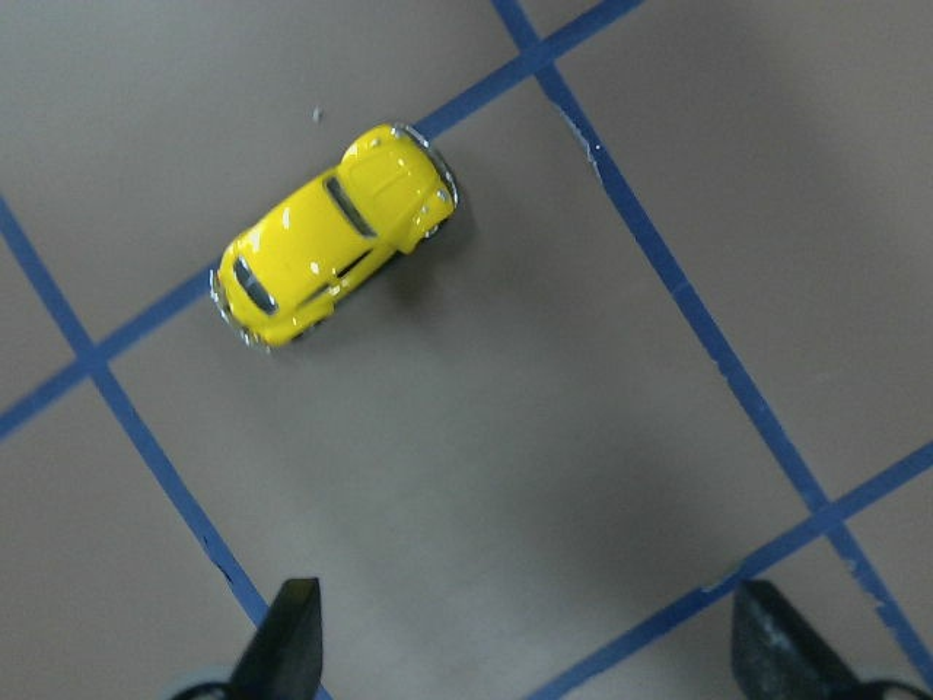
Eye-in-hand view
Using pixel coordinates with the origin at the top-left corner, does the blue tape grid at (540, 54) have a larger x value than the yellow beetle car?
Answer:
Yes.
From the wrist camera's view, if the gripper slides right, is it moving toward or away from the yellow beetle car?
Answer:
Away from.
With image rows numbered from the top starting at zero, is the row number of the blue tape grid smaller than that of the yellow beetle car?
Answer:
Yes.
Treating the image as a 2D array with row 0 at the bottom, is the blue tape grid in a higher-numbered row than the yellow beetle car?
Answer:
Yes.
